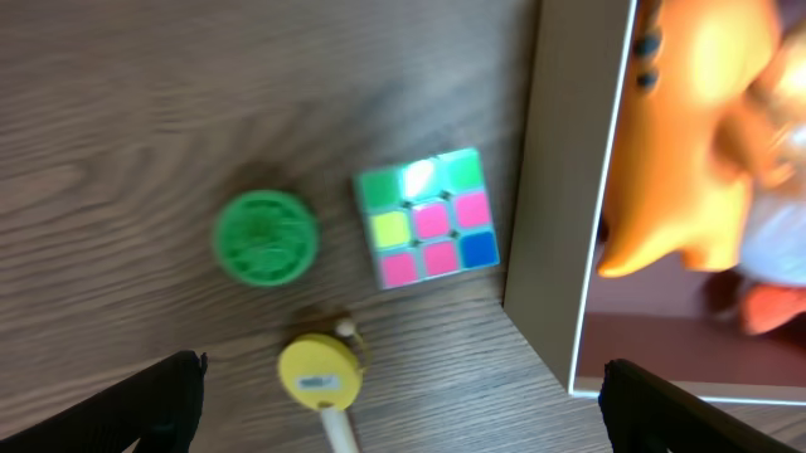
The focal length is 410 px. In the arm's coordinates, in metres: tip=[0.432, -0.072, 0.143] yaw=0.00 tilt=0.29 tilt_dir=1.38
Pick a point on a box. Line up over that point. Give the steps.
Box: at (592, 320)
Spot straight below the gripper: (391, 264)
Error right in the picture ≈ 0.125 m
Error up in the picture ≈ -0.048 m
Picture right, in the arm's axes = (cos(yaw), sin(yaw)) = (cos(0.00), sin(0.00)) = (1.000, 0.000)
Picture up, in the arm's axes = (-sin(yaw), cos(yaw)) = (0.000, 1.000)
Move = error right × picture right + error up × picture up = 0.125 × (1.000, 0.000) + (-0.048) × (0.000, 1.000) = (0.125, -0.048) m
Target = tip + move = (0.432, -0.072) + (0.125, -0.048) = (0.557, -0.120) m
Distance to move = √(0.125² + (-0.048)²) = 0.134 m
Already lined up (within 0.02 m)? 0.134 ≥ 0.02, so no
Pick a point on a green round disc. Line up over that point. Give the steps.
Green round disc: at (265, 237)
Spot straight below the gripper: (391, 264)
Error right in the picture ≈ -0.067 m
Error up in the picture ≈ 0.007 m
Picture right, in the arm's axes = (cos(yaw), sin(yaw)) = (cos(0.00), sin(0.00)) = (1.000, 0.000)
Picture up, in the arm's axes = (-sin(yaw), cos(yaw)) = (0.000, 1.000)
Move = error right × picture right + error up × picture up = -0.067 × (1.000, 0.000) + 0.007 × (0.000, 1.000) = (-0.067, 0.007) m
Target = tip + move = (0.432, -0.072) + (-0.067, 0.007) = (0.365, -0.065) m
Distance to move = √((-0.067)² + 0.007²) = 0.067 m
Already lined up (within 0.02 m)? 0.067 ≥ 0.02, so no
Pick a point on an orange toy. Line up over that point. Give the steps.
Orange toy: at (698, 136)
Spot straight below the gripper: (391, 264)
Error right in the picture ≈ 0.141 m
Error up in the picture ≈ 0.061 m
Picture right, in the arm's axes = (cos(yaw), sin(yaw)) = (cos(0.00), sin(0.00)) = (1.000, 0.000)
Picture up, in the arm's axes = (-sin(yaw), cos(yaw)) = (0.000, 1.000)
Move = error right × picture right + error up × picture up = 0.141 × (1.000, 0.000) + 0.061 × (0.000, 1.000) = (0.141, 0.061) m
Target = tip + move = (0.432, -0.072) + (0.141, 0.061) = (0.573, -0.011) m
Distance to move = √(0.141² + 0.061²) = 0.154 m
Already lined up (within 0.02 m)? 0.154 ≥ 0.02, so no
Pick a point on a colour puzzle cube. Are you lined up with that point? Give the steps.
Colour puzzle cube: at (423, 201)
Spot straight below the gripper: (391, 264)
Error right in the picture ≈ 0.014 m
Error up in the picture ≈ 0.030 m
Picture right, in the arm's axes = (cos(yaw), sin(yaw)) = (cos(0.00), sin(0.00)) = (1.000, 0.000)
Picture up, in the arm's axes = (-sin(yaw), cos(yaw)) = (0.000, 1.000)
Move = error right × picture right + error up × picture up = 0.014 × (1.000, 0.000) + 0.030 × (0.000, 1.000) = (0.014, 0.030) m
Target = tip + move = (0.432, -0.072) + (0.014, 0.030) = (0.446, -0.042) m
Distance to move = √(0.014² + 0.030²) = 0.033 m
Lined up (within 0.02 m)? 0.033 ≥ 0.02, so no
